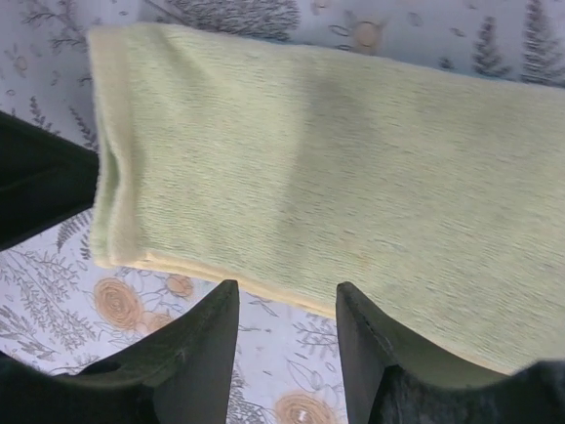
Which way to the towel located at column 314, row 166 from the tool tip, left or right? right
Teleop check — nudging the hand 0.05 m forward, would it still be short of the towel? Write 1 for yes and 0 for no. 1
